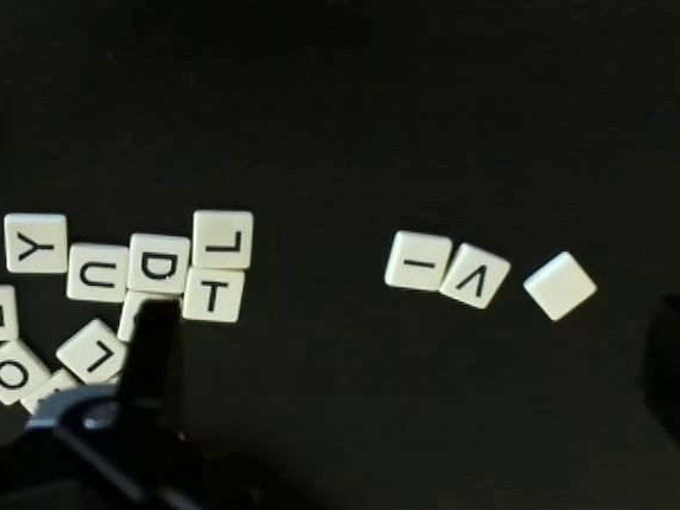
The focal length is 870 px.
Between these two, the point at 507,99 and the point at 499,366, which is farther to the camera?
the point at 499,366

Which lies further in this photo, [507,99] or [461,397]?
[461,397]

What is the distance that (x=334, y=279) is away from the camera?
0.288 meters

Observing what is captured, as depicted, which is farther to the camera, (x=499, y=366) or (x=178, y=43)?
(x=499, y=366)

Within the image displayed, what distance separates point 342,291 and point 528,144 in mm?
76

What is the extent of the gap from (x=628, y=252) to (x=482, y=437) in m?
0.085

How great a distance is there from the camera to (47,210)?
26.1cm

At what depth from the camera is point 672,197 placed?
298 millimetres

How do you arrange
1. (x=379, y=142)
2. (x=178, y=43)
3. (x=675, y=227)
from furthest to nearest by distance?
(x=675, y=227), (x=379, y=142), (x=178, y=43)

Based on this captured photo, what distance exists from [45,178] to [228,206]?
0.057 meters

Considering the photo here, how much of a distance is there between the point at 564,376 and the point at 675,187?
77 mm

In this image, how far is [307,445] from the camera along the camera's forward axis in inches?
12.44

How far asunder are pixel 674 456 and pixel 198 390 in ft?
0.604

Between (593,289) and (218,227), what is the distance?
131 millimetres

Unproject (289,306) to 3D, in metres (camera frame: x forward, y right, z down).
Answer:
(0.290, -0.017, 0.017)

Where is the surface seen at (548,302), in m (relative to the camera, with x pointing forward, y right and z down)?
(0.307, 0.071, 0.016)

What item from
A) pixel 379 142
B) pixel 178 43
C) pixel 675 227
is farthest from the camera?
pixel 675 227

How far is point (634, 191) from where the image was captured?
0.294m

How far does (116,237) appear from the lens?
10.59 inches

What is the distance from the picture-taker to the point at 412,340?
30.4 cm

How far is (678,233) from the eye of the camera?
0.998 ft

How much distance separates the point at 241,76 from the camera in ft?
0.831

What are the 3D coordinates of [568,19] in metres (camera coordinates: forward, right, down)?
(0.264, 0.068, -0.071)
